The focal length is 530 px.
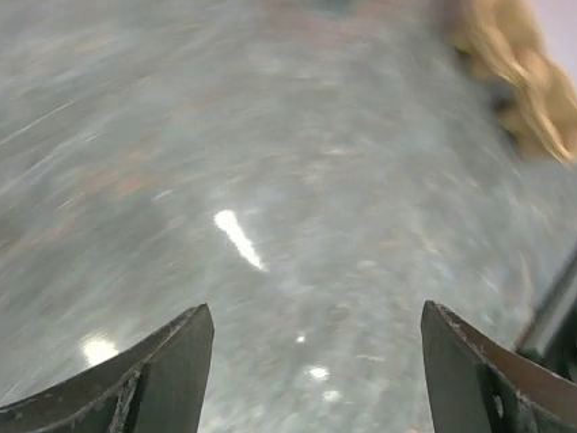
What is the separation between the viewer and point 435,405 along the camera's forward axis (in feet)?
0.42

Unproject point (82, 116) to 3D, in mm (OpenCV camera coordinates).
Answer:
(-117, -57, 314)

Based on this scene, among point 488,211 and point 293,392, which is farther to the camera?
point 488,211

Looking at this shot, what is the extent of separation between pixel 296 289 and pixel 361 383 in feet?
0.28

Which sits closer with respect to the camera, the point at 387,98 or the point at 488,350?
the point at 488,350

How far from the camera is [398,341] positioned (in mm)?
413

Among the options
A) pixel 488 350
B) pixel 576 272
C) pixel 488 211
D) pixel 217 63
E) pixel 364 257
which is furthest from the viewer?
pixel 576 272

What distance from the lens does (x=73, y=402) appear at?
82mm

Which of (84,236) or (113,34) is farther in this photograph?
(113,34)

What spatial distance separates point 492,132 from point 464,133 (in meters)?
0.05

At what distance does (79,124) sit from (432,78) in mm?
361

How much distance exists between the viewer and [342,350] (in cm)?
37.7

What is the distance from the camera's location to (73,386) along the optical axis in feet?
0.30

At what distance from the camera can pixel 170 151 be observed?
34.1cm

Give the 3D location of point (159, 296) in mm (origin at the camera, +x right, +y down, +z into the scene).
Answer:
(-74, 47, 310)

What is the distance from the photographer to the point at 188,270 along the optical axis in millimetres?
325

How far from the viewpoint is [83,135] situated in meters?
0.31

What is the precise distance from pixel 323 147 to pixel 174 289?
172mm

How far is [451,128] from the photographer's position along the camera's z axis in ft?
1.76

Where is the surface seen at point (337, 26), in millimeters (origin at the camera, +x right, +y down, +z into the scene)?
(43, -165, 472)

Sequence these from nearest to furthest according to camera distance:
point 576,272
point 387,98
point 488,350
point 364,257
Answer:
point 488,350
point 364,257
point 387,98
point 576,272

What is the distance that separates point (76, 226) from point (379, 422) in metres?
0.25

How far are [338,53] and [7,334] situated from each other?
1.096 feet
